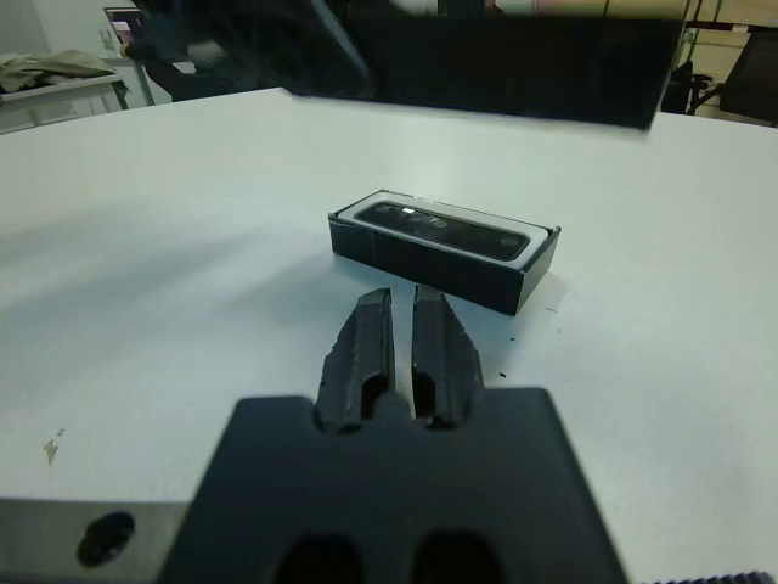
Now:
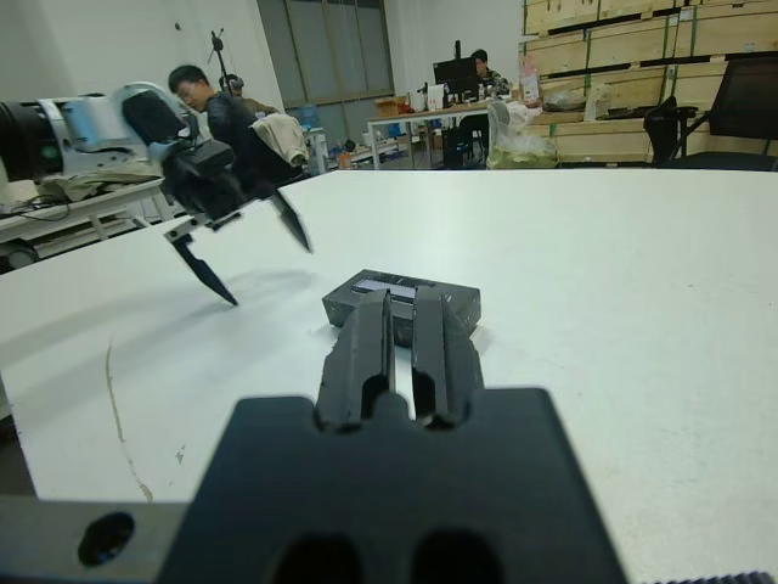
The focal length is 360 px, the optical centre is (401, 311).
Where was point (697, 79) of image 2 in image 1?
[715, 48]
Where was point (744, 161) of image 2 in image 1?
hidden
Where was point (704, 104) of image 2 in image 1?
[719, 75]
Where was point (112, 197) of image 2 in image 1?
[54, 91]
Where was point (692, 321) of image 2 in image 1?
out of view
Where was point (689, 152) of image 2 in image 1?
hidden
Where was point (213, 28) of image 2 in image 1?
out of view
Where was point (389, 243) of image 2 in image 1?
[405, 161]
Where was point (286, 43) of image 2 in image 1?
out of view
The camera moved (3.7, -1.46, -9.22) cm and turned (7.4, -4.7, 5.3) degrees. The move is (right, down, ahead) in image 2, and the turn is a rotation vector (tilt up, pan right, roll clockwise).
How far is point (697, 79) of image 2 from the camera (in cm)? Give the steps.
Same point in image 1: (715, 48)
Lens distortion: too large to triangulate
Depth ≈ 190.9 cm
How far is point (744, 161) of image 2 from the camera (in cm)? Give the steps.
Same point in image 1: hidden, so can't triangulate
Depth ≈ 163.8 cm
